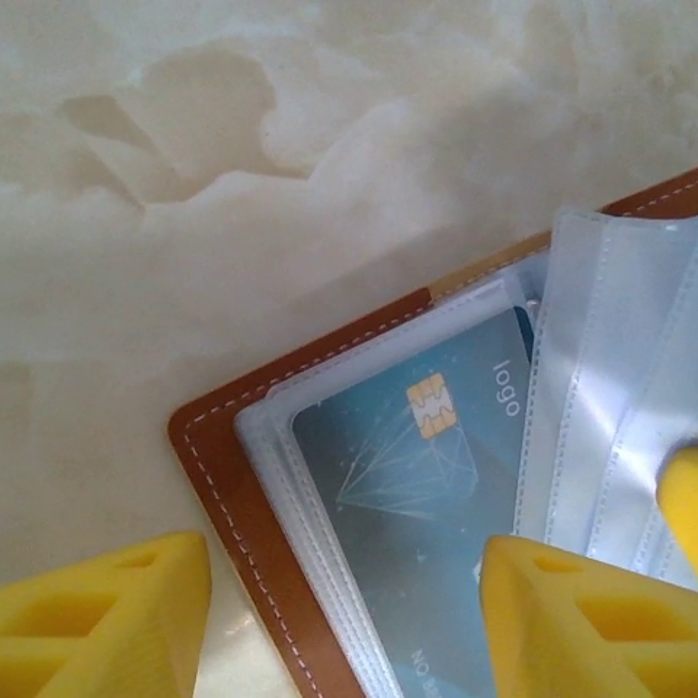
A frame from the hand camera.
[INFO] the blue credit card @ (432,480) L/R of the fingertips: right
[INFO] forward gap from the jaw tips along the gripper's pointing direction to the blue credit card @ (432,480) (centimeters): 2.3
